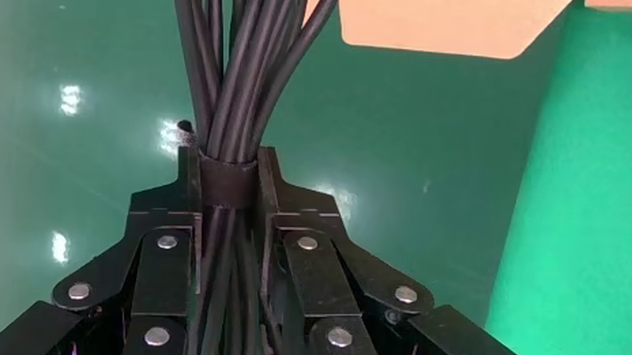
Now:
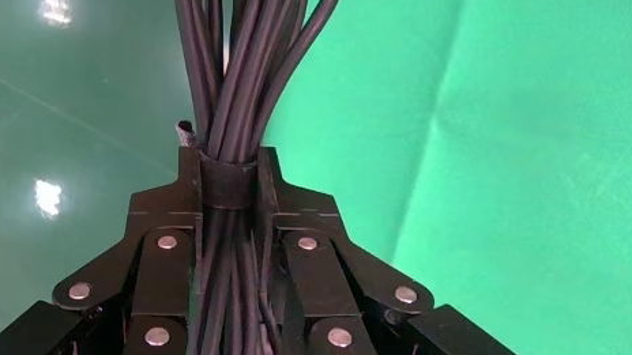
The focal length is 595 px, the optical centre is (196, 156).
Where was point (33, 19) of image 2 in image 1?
hidden
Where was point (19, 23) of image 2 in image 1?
hidden
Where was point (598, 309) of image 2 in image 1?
out of view
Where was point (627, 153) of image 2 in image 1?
out of view
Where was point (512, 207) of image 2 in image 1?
out of view
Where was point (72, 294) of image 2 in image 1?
on the gripper
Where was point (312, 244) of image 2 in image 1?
on the gripper
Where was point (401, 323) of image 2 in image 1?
on the gripper
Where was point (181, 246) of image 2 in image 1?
on the gripper
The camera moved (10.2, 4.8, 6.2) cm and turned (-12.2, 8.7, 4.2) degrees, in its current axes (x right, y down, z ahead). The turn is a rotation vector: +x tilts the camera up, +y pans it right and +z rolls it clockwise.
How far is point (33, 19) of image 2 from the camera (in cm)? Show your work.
In image 1: hidden, so can't triangulate
Estimated depth ≈ 58.9 cm
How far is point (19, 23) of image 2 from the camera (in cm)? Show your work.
In image 1: hidden, so can't triangulate
Estimated depth ≈ 60.4 cm
